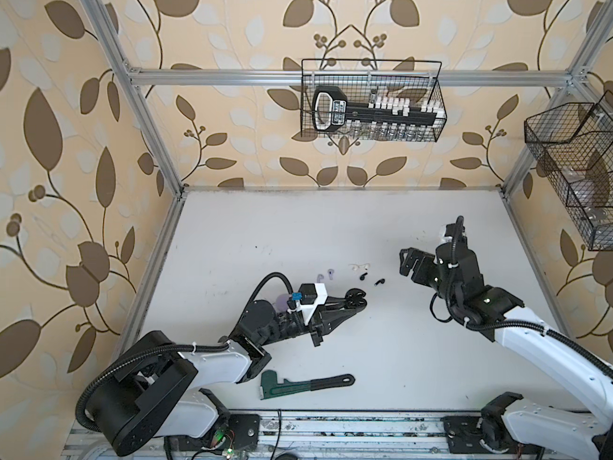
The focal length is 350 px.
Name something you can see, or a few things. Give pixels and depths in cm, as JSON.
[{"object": "side wire basket", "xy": [601, 165], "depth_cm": 81.2}, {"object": "green pipe wrench", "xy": [270, 387], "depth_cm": 80.1}, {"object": "aluminium base rail", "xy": [324, 445], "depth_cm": 73.9}]
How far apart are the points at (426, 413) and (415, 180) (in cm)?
74.7
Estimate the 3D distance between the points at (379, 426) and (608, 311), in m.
0.616
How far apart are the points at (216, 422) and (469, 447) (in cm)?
52.7
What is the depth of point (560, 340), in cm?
49.2
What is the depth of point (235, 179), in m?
1.242
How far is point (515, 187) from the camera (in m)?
1.217
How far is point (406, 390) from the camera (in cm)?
81.8
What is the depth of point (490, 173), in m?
1.211
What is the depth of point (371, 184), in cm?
124.7
